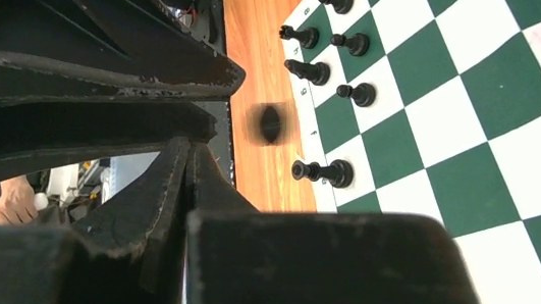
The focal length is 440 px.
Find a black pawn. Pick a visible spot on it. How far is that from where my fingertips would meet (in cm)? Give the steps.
Where the fingertips would meet: at (189, 148), depth: about 14.9 cm
Black pawn: at (362, 93), depth: about 27.5 cm
Forward = object depth - fingertip depth = 27.5 - 14.9 = 12.6 cm
Right of the fingertips: about 10.4 cm
Down from the fingertips: about -1.9 cm
Total distance = sqrt(forward^2 + right^2 + down^2) = sqrt(12.6^2 + 10.4^2 + (-1.9)^2) = 16.4 cm
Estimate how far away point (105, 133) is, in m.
0.152
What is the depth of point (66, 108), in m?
0.153
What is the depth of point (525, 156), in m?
0.189
